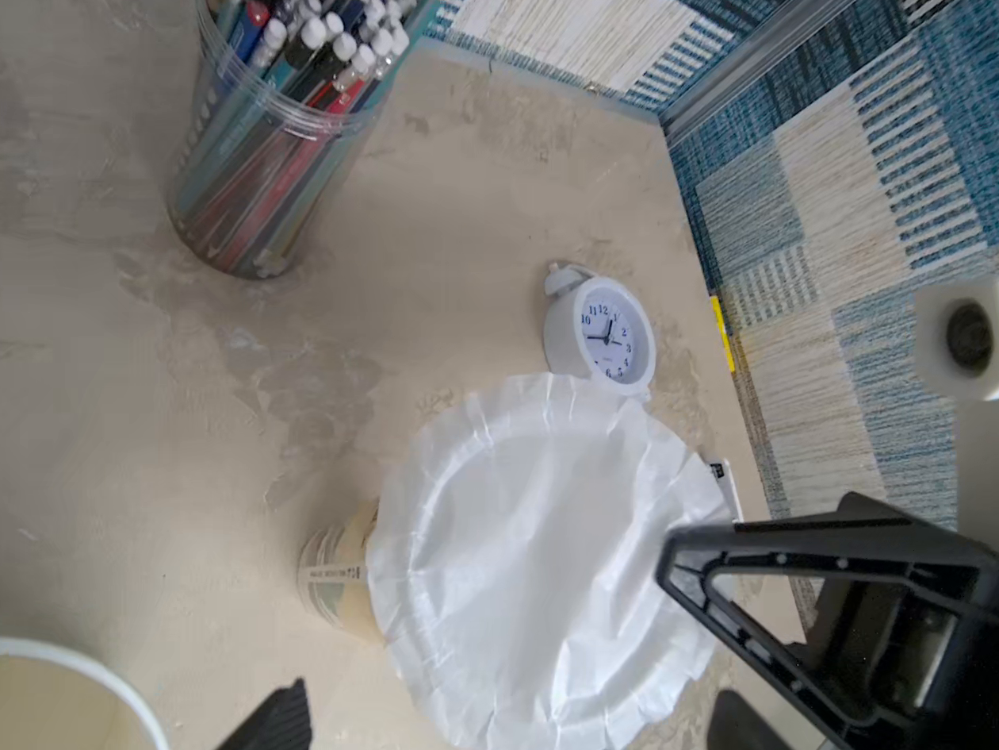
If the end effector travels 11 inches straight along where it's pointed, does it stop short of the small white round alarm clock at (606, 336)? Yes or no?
yes

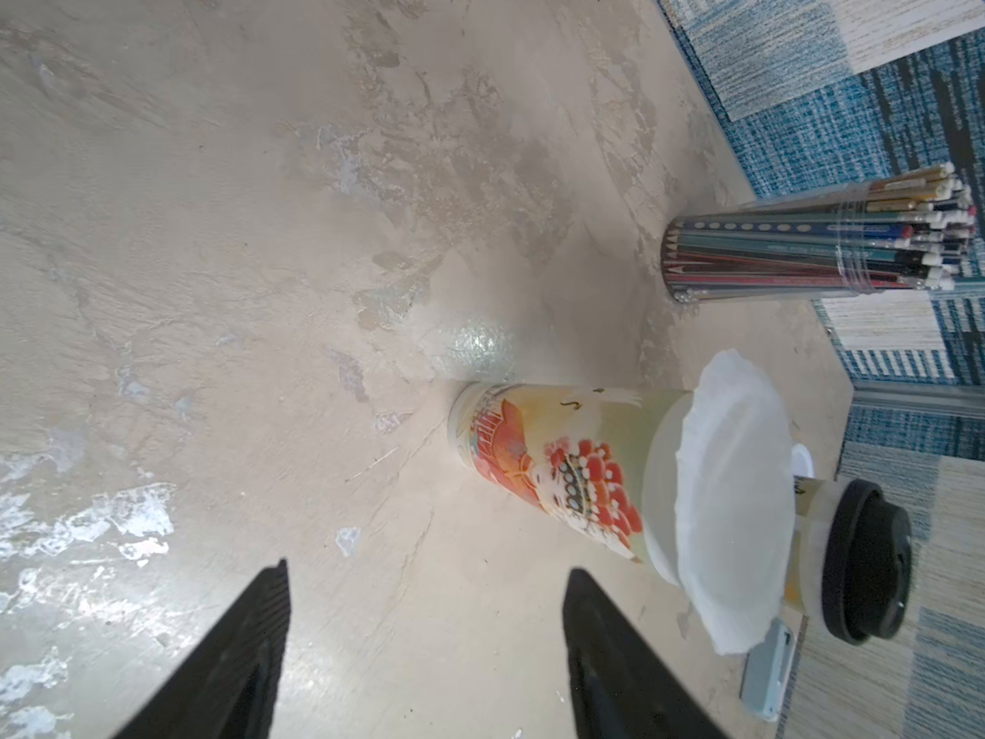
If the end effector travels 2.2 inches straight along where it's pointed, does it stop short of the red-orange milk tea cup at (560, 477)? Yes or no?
yes

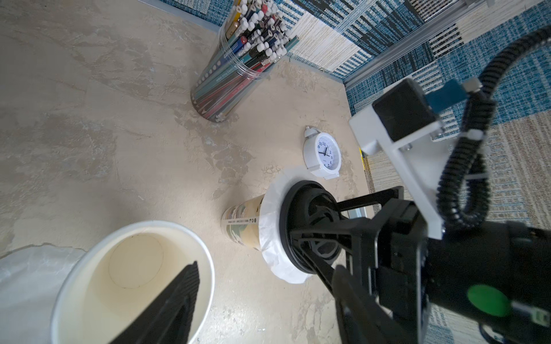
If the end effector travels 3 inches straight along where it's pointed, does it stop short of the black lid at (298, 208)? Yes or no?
yes

